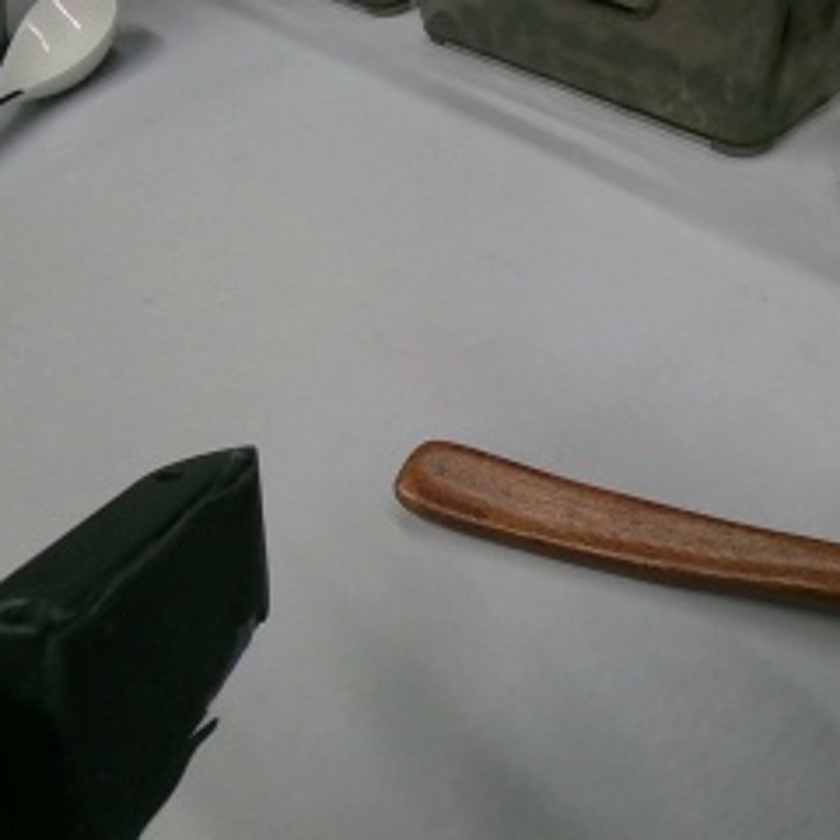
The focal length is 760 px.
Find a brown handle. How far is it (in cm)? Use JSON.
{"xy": [635, 537], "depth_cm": 13.4}
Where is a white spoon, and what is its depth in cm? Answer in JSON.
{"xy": [68, 43], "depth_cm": 28.8}
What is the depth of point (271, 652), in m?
0.13
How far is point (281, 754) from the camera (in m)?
0.12
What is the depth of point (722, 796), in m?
0.11
